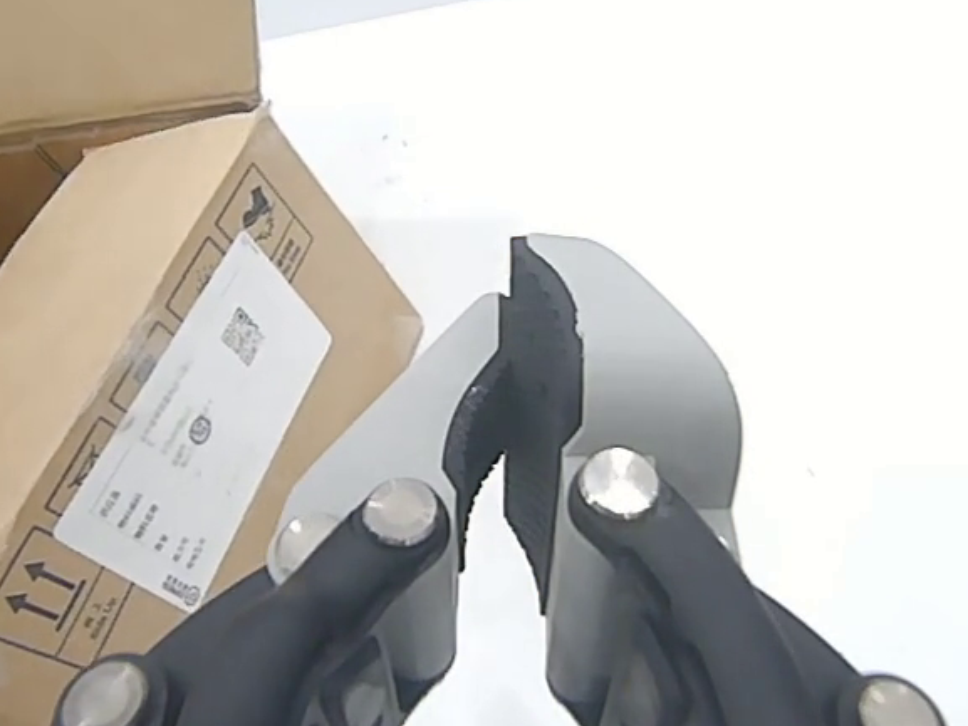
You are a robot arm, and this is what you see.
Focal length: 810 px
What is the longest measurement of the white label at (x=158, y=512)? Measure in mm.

approx. 127 mm

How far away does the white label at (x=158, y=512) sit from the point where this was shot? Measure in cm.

approx. 28.2 cm

